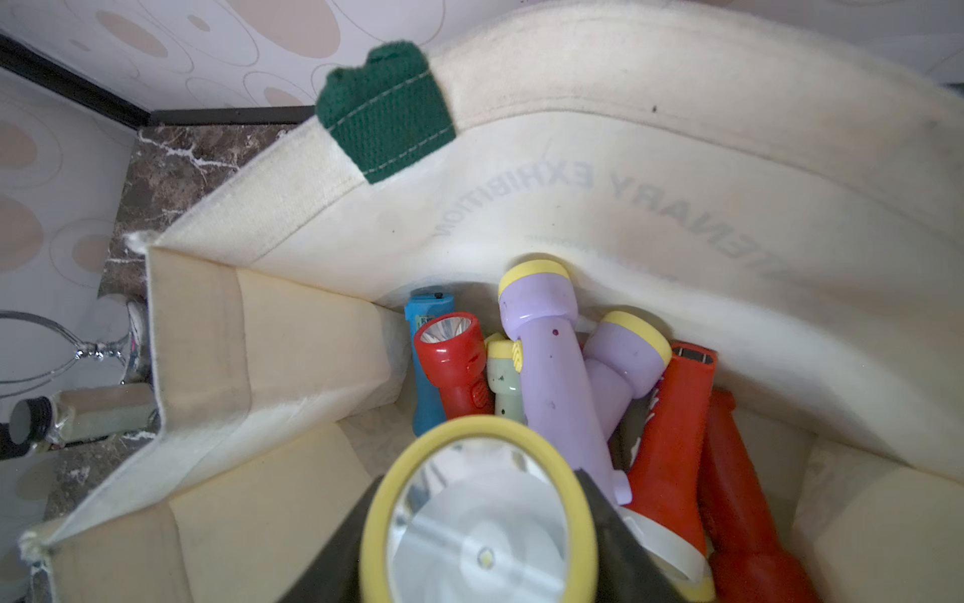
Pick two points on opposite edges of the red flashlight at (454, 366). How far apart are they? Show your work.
True size ~ 4.0 cm
Endpoints: (425, 373), (486, 360)
Size in the image = sqrt((486 - 425)**2 + (373 - 360)**2) = 62 px
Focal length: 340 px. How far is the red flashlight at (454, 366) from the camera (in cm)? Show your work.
Distance from the camera = focal length * true size / size in the image = 340 * 4.0 / 62 = 21.9 cm
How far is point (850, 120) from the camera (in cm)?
7.6
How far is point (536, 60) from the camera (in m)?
0.102
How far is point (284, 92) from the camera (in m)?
0.423
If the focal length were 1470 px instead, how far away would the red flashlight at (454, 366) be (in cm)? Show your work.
Distance from the camera = focal length * true size / size in the image = 1470 * 4.0 / 62 = 94.8 cm
